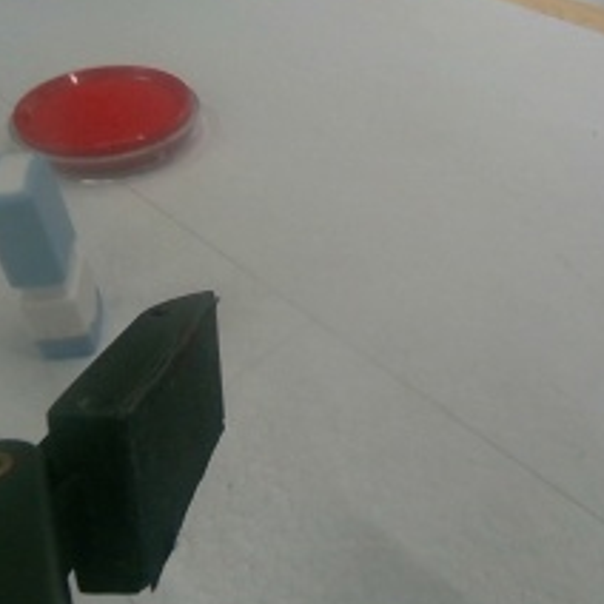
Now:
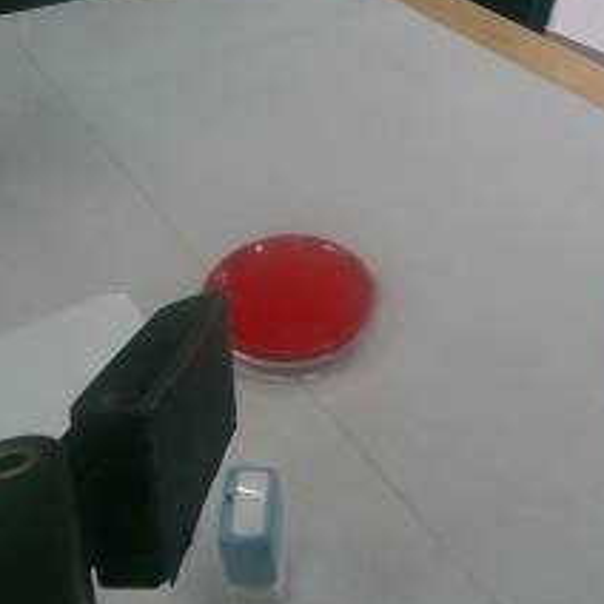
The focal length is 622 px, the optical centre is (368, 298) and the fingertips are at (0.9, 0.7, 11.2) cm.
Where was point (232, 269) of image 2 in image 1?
[42, 97]
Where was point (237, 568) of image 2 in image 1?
[15, 261]
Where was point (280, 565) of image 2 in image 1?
[70, 270]
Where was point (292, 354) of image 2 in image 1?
[105, 153]
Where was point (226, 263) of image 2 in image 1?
[35, 93]
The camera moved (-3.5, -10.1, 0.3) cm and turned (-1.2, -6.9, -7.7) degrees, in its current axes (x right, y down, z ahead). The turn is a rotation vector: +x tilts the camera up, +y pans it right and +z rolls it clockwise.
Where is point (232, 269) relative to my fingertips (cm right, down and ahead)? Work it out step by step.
Match in image 1: (42, 97)
Lens distortion: small
Corrected for the turn = (42, 97) rotated by (1.2, 6.9, 7.7) degrees = (159, 58)
Disparity in y = 58 - 269 = -211 px
Pixels from centre = 58 - 298 = -240 px
Depth = (focal length × move down - pixels from centre × move ahead) / disparity = (622 × (-10.1) - (-240) × 0.3) / (-211) = (-6282.2 - (-72)) / (-211) = -6210.2 / (-211) = 29.4 cm
Right of the camera = (x - centre x) × depth / focal length = (232 - 368) × 29.4 / 622 = -6.4 cm
Down from the camera = (y - centre y) × depth / focal length = (269 - 298) × 29.4 / 622 = -1.4 cm
From the fingertips = (right, down, depth) - fingertips = (-6.4, -1.4, 29.4) - (0.9, 0.7, 11.2) = (-7.3, -2.1, 18.2) cm
Would closing now pinch that exact spot? no
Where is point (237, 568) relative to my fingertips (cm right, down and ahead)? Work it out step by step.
Match in image 1: (15, 261)
Lens distortion: small
Corrected for the turn = (15, 261) rotated by (1.2, 6.9, 7.7) degrees = (116, 211)
Disparity in y = 211 - 568 = -357 px
Pixels from centre = 211 - 298 = -87 px
Depth = (focal length × move down - pixels from centre × move ahead) / disparity = (622 × (-10.1) - (-87) × 0.3) / (-357) = (-6282.2 - (-26.1)) / (-357) = -6256.1 / (-357) = 17.5 cm
Right of the camera = (x - centre x) × depth / focal length = (237 - 368) × 17.5 / 622 = -3.7 cm
Down from the camera = (y - centre y) × depth / focal length = (568 - 298) × 17.5 / 622 = 7.6 cm
From the fingertips = (right, down, depth) - fingertips = (-3.7, 7.6, 17.5) - (0.9, 0.7, 11.2) = (-4.6, 6.9, 6.3) cm
Would closing now pinch that exact spot? no
